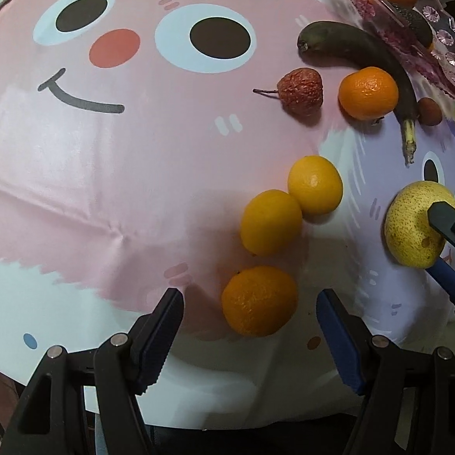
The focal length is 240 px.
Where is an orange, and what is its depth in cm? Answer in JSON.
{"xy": [259, 301], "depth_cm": 11.0}
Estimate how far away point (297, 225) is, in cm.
12.2
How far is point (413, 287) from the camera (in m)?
0.21
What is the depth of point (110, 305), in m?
0.12
